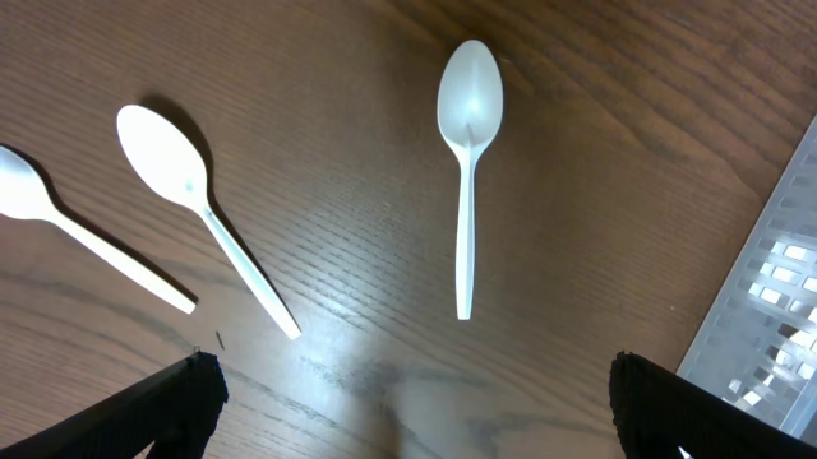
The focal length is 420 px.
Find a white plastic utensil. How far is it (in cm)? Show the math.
Pixel: (469, 100)
Endpoints: (470, 41), (470, 316)
Apparent size = 316 − 41 = 275 px
Real size ≈ 16.8 cm
Depth = focal length × real size / apparent size = 420 × 16.8 / 275 = 25.7 cm
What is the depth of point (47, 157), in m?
0.252
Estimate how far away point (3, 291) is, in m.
0.268
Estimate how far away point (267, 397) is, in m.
0.284
